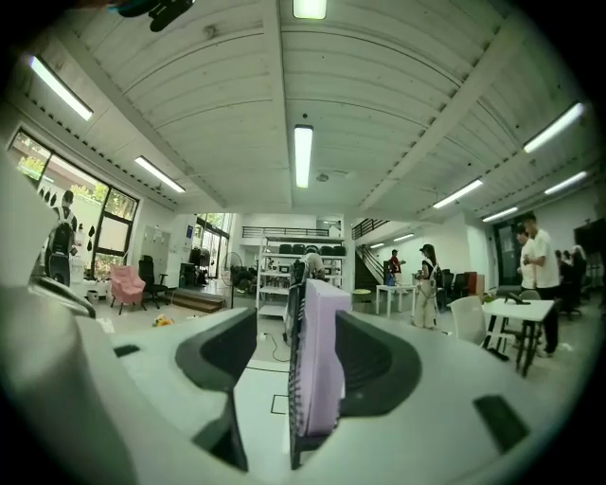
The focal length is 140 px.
(1) Taking 20 feet as the threshold, is point (193, 170) beyond it from the camera?
Solution: No.
(2) How far does point (203, 183) sit from point (193, 170)? Measure in feet. Digits only.
Solution: 1.3
(3) Estimate the real-world distance between point (224, 185) and point (206, 129). Measure in feet. Digits only.
Solution: 5.1
(4) What is the depth value of point (206, 129)? Measure in feet. Digits only.
Solution: 4.9
(5) How far is it from point (399, 221) over to point (261, 129)? Measure in feet. Digits only.
Solution: 13.5
(6) Please tell me the depth of point (261, 129) as seen from the camera. Measure in feet. Digits only.
Solution: 5.2
(7) what is distance of point (183, 203) to the camera
Measure in feet. Digits only.
Solution: 12.3
